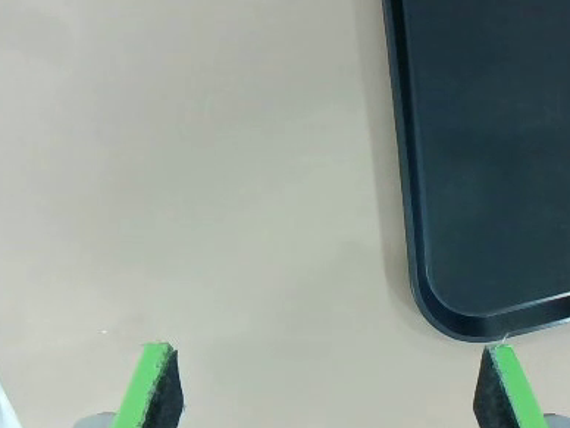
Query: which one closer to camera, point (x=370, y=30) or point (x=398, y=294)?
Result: The closer one is point (x=370, y=30).
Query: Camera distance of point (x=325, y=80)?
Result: I'd say 298 mm.
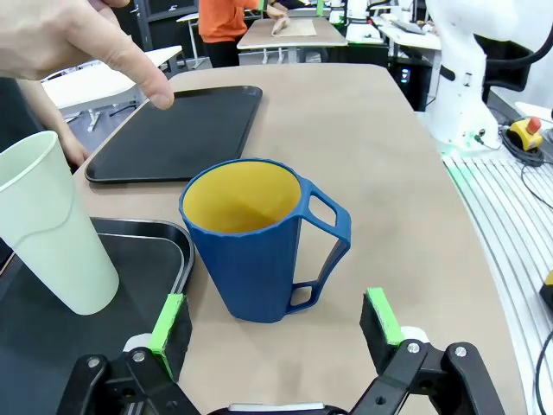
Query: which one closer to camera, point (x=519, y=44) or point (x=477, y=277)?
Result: The closer one is point (x=477, y=277).
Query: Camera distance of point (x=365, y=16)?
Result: I'd say 1452 mm.
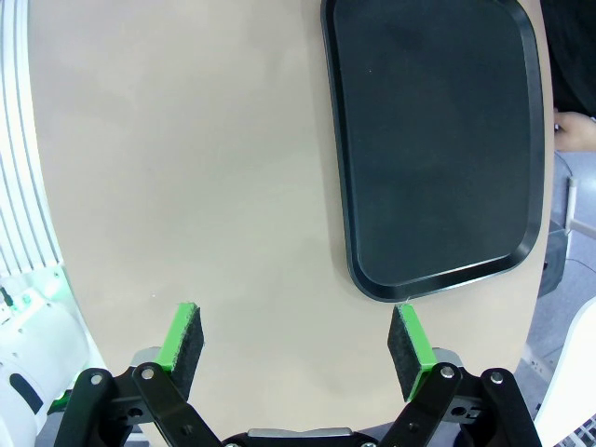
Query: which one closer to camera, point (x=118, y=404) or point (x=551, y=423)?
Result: The closer one is point (x=118, y=404).
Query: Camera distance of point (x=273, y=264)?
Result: I'd say 331 mm.
